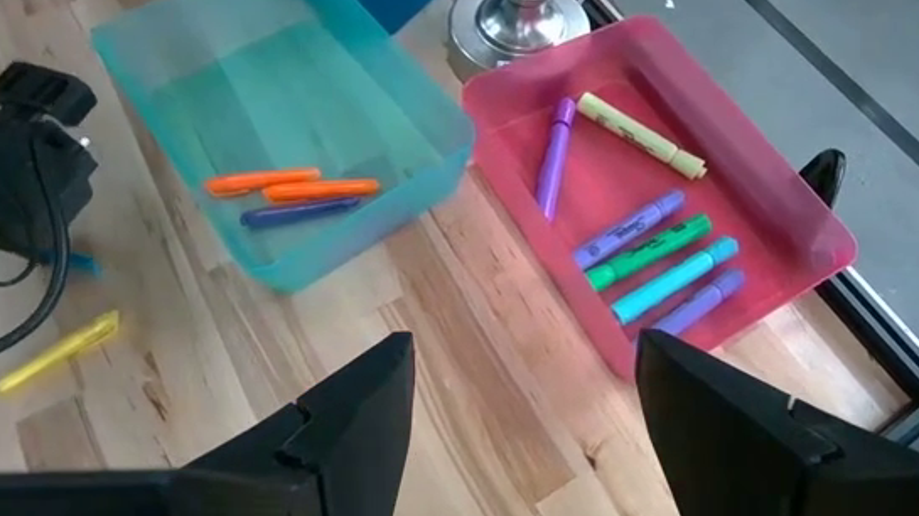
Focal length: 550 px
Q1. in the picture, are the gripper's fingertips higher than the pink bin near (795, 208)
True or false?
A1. False

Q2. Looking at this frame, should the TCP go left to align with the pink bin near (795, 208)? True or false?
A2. False

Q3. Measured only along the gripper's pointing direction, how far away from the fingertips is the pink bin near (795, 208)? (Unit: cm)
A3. 30

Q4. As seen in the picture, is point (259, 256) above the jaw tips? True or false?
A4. True

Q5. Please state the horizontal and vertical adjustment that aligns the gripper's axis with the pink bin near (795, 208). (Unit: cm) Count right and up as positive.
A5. 23, -5

